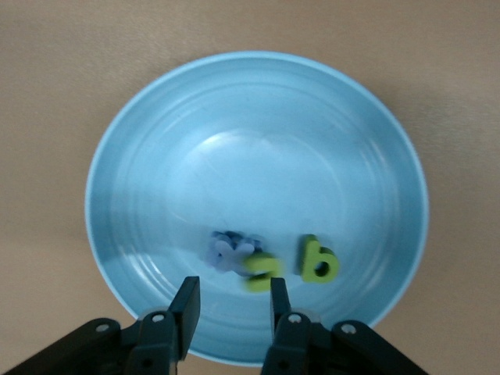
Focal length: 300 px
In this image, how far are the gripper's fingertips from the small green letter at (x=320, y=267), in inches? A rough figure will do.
3
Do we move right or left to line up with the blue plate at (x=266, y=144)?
right
